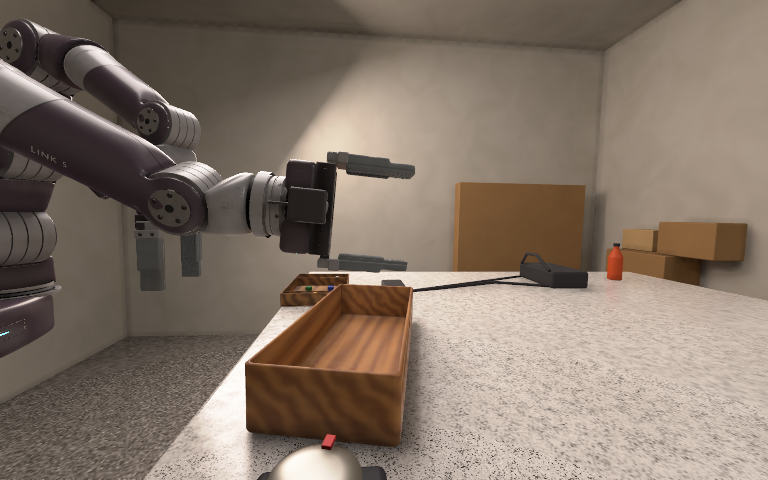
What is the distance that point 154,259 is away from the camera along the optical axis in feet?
1.42

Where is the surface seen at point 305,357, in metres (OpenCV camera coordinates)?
(-0.193, 0.289, 0.782)

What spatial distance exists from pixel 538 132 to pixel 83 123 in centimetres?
369.7

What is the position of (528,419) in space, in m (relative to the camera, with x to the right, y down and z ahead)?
(0.262, 0.325, 0.577)

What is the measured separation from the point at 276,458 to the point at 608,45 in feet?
14.07

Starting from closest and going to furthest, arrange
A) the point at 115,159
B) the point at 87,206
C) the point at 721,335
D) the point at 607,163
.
1. the point at 115,159
2. the point at 721,335
3. the point at 87,206
4. the point at 607,163

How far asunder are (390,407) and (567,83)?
386.3 cm

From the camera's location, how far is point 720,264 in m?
2.24

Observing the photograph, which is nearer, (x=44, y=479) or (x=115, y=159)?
(x=115, y=159)

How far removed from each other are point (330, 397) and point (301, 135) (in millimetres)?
2973

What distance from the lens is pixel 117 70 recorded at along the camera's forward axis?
47.2cm

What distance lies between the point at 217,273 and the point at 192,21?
2.33 m

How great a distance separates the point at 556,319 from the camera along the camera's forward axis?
1148mm

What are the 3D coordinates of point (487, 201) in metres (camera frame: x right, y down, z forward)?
(1.017, -0.378, 3.129)

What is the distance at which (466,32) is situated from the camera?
300.7 centimetres

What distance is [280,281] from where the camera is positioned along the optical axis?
10.459ft

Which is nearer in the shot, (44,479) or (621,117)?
(44,479)

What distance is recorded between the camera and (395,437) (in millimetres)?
497

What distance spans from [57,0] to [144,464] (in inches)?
126.53

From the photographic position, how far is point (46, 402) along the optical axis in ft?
6.61

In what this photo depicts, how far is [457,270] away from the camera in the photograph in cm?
315.7

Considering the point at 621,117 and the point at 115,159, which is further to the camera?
the point at 621,117

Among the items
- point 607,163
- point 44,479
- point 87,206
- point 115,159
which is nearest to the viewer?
point 115,159
